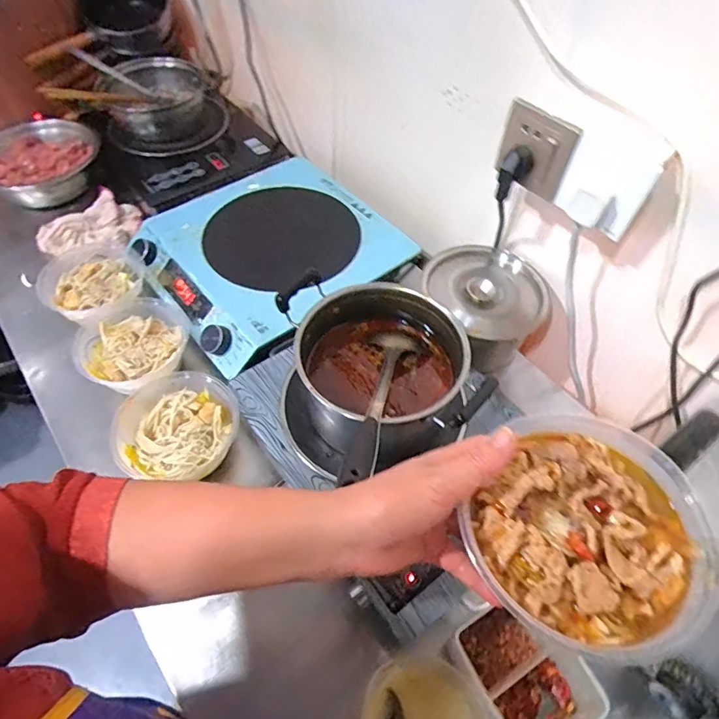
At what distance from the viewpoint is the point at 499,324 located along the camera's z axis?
0.677m

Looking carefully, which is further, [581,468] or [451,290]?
[451,290]

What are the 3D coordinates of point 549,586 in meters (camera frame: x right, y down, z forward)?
(0.109, 0.130, 0.280)

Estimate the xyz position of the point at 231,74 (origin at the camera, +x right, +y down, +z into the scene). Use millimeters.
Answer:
(-267, -595, 1016)

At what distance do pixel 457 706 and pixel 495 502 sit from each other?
0.280 meters

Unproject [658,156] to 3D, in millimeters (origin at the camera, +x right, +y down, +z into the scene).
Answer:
(299, -203, 486)

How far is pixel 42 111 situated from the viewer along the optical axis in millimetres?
887

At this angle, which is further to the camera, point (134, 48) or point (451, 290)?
point (134, 48)

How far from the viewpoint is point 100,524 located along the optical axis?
30.2cm

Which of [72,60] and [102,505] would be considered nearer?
[102,505]

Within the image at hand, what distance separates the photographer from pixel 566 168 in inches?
20.87

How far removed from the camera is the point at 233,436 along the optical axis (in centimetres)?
59.6

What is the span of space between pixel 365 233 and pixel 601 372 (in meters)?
0.411

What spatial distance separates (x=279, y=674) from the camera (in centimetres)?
50.7

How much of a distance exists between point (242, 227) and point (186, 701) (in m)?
0.632

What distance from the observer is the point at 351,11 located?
0.738 m

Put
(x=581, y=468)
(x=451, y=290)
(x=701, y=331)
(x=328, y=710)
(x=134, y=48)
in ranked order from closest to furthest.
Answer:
(x=581, y=468), (x=328, y=710), (x=701, y=331), (x=451, y=290), (x=134, y=48)

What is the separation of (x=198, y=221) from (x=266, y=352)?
0.269 metres

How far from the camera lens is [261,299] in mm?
674

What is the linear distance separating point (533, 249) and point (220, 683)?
655mm

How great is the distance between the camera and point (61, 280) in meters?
0.717

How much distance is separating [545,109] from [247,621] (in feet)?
2.064

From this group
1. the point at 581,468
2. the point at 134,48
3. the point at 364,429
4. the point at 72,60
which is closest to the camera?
the point at 581,468
